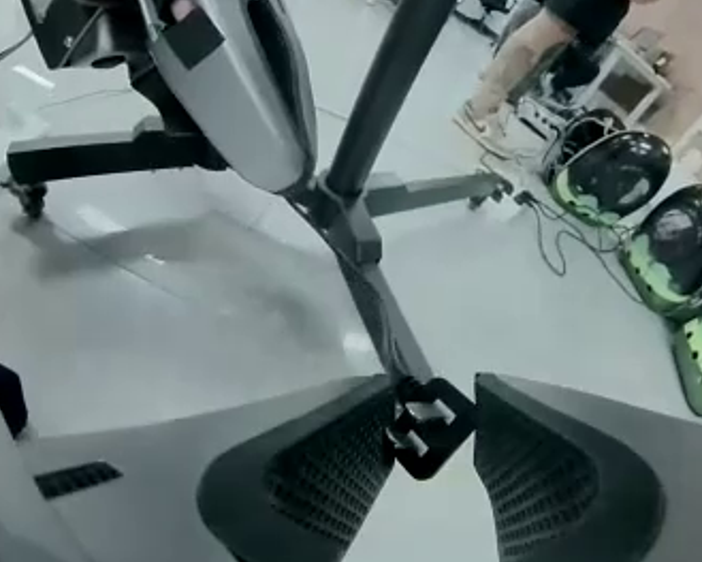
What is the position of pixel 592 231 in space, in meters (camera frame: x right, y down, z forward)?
(0.860, -0.150, 0.955)

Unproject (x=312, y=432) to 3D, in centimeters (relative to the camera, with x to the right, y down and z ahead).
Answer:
(-1.0, 3.7, 8.0)

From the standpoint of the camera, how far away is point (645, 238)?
766mm

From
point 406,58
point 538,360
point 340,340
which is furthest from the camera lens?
point 538,360

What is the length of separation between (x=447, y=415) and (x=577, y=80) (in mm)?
2925

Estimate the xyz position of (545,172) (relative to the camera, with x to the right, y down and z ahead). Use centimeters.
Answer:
(72.6, -40.0, 103.4)

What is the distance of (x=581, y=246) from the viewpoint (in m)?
0.863

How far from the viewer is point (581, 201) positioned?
88.9 centimetres

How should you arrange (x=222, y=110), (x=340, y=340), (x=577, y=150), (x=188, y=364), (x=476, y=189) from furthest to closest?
(x=577, y=150) → (x=476, y=189) → (x=340, y=340) → (x=188, y=364) → (x=222, y=110)

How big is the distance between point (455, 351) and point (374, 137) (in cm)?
35.8

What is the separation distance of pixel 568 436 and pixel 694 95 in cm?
321.0

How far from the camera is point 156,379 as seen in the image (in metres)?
0.361

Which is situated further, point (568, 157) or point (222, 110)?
point (568, 157)

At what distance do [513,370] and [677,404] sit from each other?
604 mm

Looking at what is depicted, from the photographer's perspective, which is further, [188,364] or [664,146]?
[664,146]

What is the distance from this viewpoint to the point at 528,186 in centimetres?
96.6

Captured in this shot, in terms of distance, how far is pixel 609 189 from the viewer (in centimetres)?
78.8

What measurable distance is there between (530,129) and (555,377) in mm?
1404

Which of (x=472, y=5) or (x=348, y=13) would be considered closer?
(x=348, y=13)

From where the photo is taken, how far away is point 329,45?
1.106 m

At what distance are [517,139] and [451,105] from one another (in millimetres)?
347

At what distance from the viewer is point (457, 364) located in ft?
1.658

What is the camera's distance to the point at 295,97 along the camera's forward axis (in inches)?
5.61
